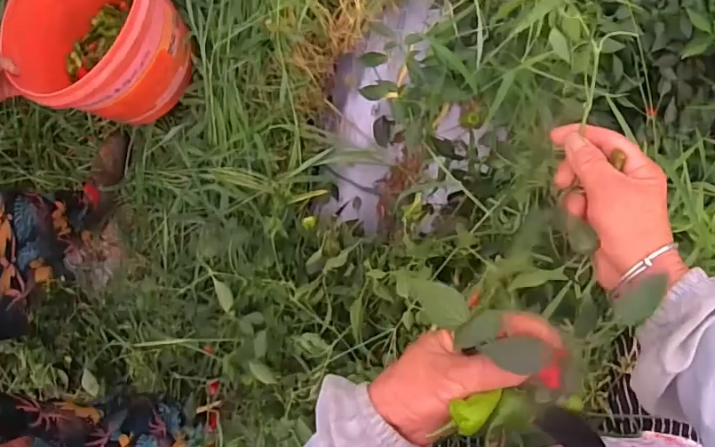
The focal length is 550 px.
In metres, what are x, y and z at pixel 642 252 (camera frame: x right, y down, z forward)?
(0.179, 0.017, 0.310)

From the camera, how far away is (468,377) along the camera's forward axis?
0.327 m

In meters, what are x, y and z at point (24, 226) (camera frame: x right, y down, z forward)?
(-0.625, -0.004, 0.866)

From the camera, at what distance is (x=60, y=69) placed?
0.980 meters

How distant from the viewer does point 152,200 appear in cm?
122.0

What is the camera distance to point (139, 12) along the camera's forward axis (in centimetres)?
77.7

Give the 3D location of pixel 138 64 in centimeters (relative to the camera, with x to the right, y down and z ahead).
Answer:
(-39.1, -26.8, 86.1)

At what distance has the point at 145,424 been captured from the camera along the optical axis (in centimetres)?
94.5

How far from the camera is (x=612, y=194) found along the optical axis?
1.071ft

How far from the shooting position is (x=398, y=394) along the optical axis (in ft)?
1.129

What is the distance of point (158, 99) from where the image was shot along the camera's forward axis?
1016mm

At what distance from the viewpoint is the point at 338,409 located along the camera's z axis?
343mm
